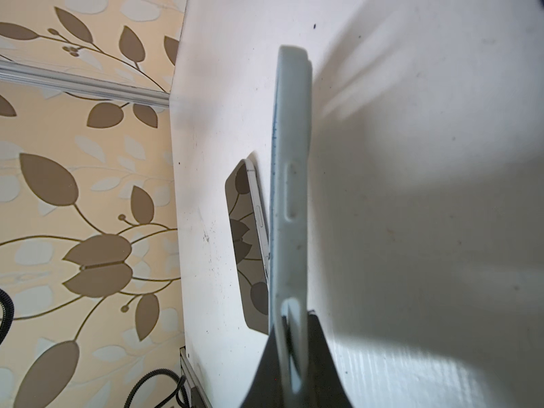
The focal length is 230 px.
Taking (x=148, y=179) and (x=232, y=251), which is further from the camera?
(x=148, y=179)

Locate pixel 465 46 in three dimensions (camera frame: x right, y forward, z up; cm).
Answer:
(6.6, 7.0, 5.1)

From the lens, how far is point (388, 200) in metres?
0.10

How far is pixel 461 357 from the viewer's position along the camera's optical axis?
0.08 m

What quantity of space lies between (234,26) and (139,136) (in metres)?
0.63

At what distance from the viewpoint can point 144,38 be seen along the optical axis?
23.09 inches

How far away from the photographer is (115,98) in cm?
75.3

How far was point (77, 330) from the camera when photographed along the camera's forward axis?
0.62m

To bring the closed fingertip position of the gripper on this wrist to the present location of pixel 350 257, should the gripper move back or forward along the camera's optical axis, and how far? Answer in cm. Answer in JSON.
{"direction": "forward", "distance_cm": 2.6}

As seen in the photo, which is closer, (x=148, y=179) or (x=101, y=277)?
(x=101, y=277)

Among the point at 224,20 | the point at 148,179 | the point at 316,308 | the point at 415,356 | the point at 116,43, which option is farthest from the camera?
the point at 148,179

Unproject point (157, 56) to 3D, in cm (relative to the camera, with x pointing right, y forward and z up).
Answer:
(-30.3, 64.3, 37.2)

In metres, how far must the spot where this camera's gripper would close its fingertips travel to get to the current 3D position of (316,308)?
0.06

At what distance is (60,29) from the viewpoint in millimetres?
557

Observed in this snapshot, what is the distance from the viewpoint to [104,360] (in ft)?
2.09

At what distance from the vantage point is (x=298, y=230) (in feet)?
0.23

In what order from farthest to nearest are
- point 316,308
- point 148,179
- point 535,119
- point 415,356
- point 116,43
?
point 148,179
point 116,43
point 316,308
point 415,356
point 535,119

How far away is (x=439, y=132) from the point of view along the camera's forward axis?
0.258ft

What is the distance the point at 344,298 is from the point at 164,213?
734mm

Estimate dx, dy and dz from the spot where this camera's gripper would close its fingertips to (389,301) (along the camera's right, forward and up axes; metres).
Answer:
(0.045, 0.006, 0.006)

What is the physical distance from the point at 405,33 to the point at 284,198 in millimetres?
85

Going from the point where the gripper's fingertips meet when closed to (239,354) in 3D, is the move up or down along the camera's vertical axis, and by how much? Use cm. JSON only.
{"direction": "down", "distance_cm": 12.0}

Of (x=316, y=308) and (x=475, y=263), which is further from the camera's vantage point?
(x=316, y=308)

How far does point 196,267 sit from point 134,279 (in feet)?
1.06

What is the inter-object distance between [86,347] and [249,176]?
695 millimetres

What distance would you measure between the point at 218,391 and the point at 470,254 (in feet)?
1.40

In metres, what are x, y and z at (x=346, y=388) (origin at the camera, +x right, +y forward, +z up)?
(0.043, 0.129, -0.098)
